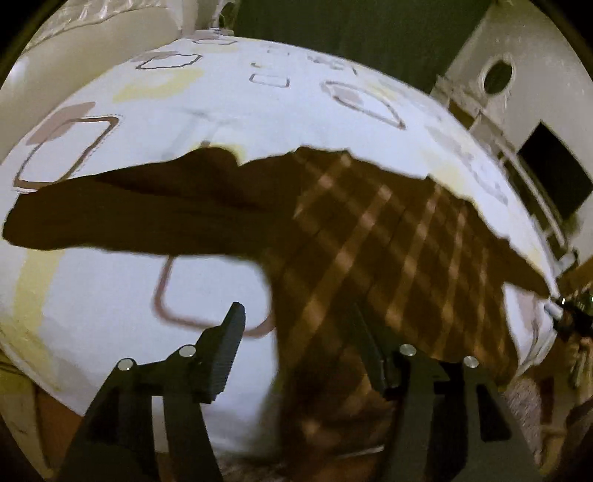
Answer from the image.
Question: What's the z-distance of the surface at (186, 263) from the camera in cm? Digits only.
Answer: 17.8

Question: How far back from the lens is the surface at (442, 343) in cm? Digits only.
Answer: 18.9

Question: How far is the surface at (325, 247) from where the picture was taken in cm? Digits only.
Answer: 21.6

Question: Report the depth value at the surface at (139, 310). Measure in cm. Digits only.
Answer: 14.5

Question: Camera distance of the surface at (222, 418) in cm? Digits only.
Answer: 12.3

